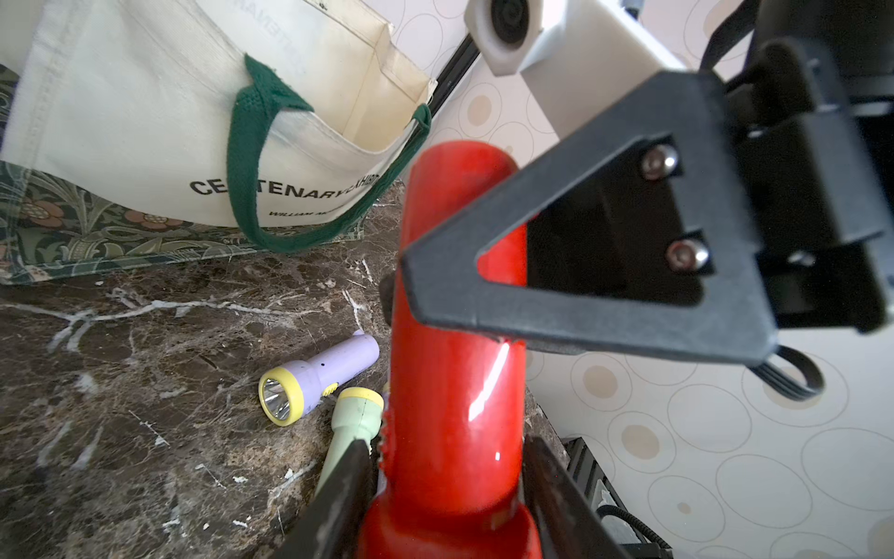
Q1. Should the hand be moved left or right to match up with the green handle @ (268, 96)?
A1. left

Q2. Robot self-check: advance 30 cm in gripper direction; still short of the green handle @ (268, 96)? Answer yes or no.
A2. no

